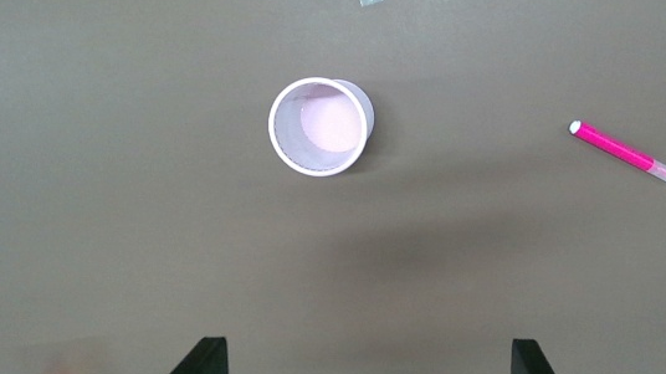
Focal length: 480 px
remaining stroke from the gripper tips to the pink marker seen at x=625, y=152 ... 35 cm.
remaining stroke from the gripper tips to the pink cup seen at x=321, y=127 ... 37 cm.
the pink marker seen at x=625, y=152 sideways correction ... Right 25 cm.
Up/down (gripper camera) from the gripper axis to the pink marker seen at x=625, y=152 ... Up.
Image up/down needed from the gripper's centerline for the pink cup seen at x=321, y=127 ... Up.
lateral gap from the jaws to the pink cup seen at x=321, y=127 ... Left 8 cm.
